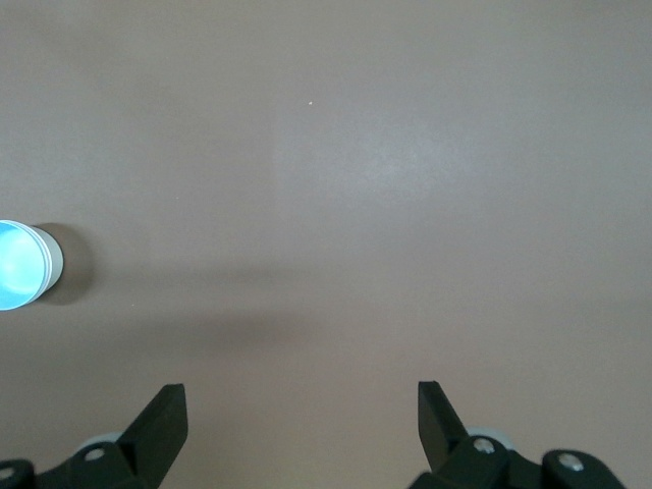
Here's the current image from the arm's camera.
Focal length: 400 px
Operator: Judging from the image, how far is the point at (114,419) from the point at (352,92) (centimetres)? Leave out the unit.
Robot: 60.4
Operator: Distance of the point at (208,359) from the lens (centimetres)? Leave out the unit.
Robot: 59.1
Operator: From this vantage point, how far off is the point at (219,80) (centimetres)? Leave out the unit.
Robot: 55.1
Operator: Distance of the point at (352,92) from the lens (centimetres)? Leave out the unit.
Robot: 55.6
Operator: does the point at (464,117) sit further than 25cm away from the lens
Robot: yes
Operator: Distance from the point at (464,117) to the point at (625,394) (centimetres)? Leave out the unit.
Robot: 49.8
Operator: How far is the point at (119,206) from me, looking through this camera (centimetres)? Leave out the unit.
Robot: 56.7
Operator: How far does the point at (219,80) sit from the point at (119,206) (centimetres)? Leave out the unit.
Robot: 23.0
